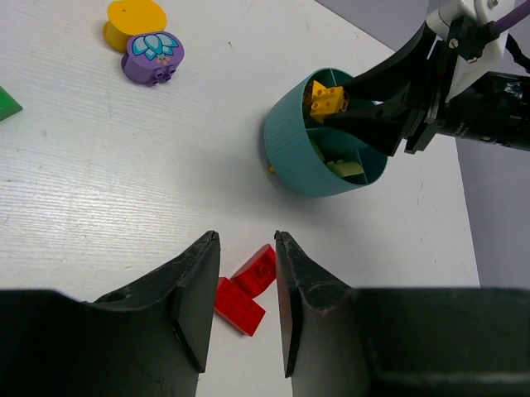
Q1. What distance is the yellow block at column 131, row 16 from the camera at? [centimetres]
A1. 33.3 cm

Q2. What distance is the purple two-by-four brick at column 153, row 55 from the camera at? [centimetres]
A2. 33.6 cm

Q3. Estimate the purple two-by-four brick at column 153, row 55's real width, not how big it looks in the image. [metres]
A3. 0.061 m

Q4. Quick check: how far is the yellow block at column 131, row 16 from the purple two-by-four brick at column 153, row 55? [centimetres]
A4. 4.5 cm

